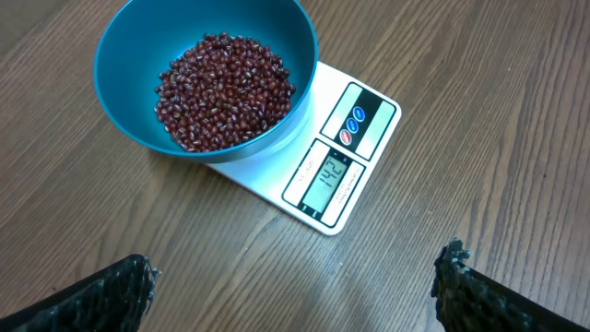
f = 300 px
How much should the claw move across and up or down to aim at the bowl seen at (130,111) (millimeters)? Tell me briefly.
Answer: Jog 133 mm left and 8 mm up.
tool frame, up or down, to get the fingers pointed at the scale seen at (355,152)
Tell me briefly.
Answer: You'd move down.
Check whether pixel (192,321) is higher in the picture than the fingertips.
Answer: No.
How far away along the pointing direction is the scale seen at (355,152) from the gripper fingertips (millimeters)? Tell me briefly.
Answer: The scale seen at (355,152): 193 mm.
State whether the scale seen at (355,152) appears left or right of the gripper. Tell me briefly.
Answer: The answer is right.
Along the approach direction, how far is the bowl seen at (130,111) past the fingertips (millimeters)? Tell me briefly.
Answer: I'd say 163 mm.
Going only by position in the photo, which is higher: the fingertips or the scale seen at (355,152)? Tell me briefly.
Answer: In the photo, the scale seen at (355,152) appears higher than the fingertips.
